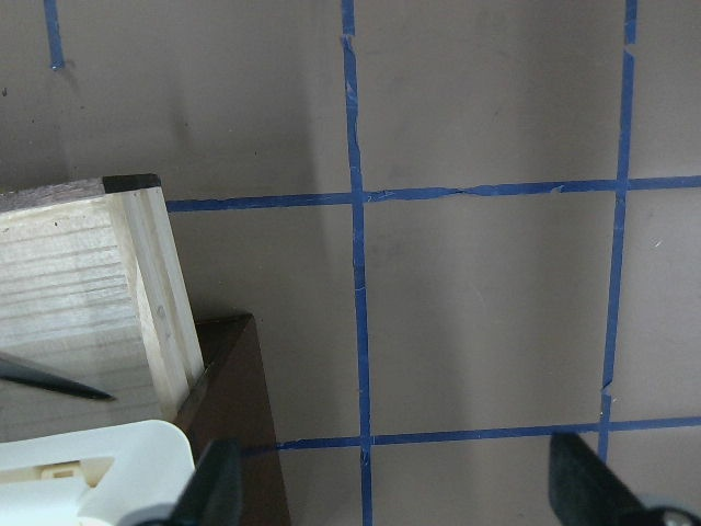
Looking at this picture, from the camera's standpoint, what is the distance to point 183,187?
1.467 ft

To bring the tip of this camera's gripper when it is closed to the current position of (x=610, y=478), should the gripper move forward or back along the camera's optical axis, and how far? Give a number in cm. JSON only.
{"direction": "back", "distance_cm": 4.3}

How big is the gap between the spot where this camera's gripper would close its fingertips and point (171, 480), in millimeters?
127

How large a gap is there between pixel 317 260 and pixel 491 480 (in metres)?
0.29

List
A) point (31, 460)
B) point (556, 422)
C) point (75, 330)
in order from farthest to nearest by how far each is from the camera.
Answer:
point (556, 422)
point (75, 330)
point (31, 460)

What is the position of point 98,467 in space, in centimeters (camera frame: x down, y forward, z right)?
(9.4, 23.5, -11.8)

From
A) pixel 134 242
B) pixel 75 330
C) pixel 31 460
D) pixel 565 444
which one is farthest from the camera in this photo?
pixel 75 330

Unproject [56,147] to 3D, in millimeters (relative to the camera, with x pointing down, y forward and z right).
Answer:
(-100, 437, -255)

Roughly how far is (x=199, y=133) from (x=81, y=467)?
28.9cm

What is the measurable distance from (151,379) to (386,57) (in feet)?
1.03

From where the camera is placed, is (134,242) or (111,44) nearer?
(134,242)

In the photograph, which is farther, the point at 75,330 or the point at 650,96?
the point at 650,96

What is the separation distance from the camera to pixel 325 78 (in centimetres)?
43.1

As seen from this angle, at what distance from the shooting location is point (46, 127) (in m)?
0.43

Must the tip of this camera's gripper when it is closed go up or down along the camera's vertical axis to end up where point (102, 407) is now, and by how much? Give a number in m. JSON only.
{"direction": "down", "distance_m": 0.042}

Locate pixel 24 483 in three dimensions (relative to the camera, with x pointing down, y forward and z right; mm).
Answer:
(98, 225, -146)

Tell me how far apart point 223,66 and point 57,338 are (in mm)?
249

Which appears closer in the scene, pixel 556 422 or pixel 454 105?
pixel 454 105

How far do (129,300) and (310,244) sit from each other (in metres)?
0.17

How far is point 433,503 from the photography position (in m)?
0.52

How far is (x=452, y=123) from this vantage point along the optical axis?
17.41 inches

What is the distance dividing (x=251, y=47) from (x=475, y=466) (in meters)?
0.45

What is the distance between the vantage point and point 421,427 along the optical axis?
0.50m

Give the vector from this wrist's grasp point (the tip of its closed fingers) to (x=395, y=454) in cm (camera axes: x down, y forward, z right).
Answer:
(13.3, 34.8, 3.1)

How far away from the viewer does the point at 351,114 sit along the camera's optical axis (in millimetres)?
438

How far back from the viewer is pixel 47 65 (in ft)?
1.39

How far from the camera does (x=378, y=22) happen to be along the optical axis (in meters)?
0.42
